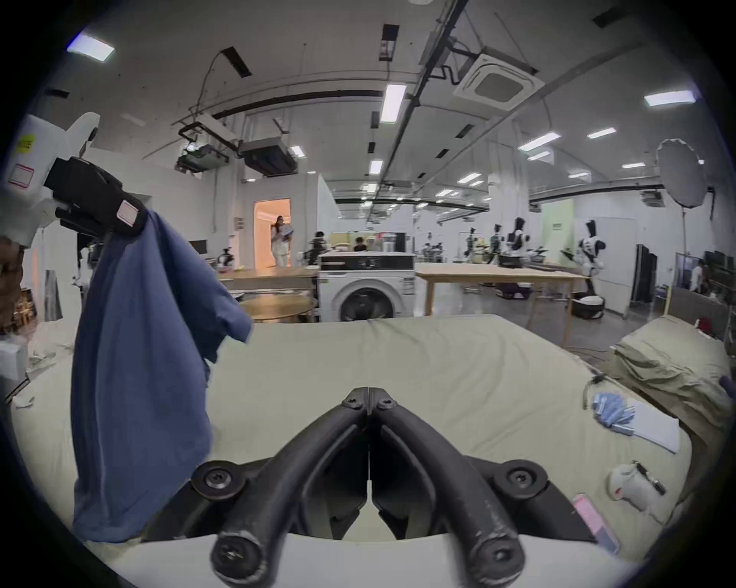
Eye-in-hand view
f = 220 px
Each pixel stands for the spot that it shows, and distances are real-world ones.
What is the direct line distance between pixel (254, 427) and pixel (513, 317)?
3.26 metres.
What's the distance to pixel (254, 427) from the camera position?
0.32 metres.
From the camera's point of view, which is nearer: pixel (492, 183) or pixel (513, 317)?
Pixel (513, 317).
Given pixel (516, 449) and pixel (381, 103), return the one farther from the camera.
Pixel (381, 103).
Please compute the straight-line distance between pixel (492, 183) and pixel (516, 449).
7.34 metres.
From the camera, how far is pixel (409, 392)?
0.45 metres.
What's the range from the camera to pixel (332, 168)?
7.52 metres.
